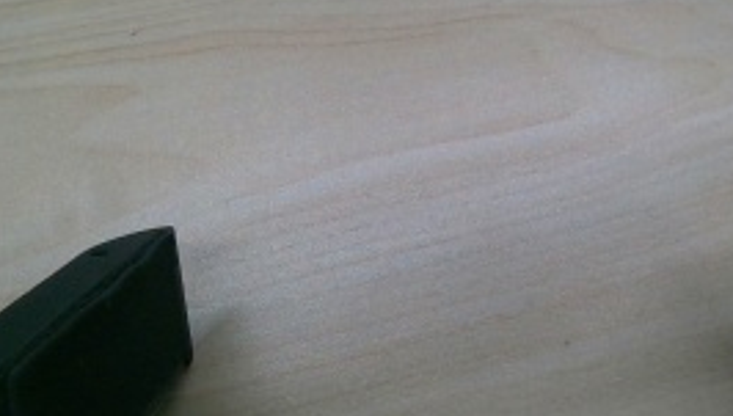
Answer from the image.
The range from the camera to the surface at (414, 320) is 102 mm.
Along the camera's viewing axis, the surface at (243, 31) is 134 mm out.
In camera coordinates, the surface at (670, 155) has a depth of 111 mm.
The estimated depth of the surface at (500, 334) from the camera is 99 mm.
The surface at (260, 263) appears at a camera distance of 109 mm.
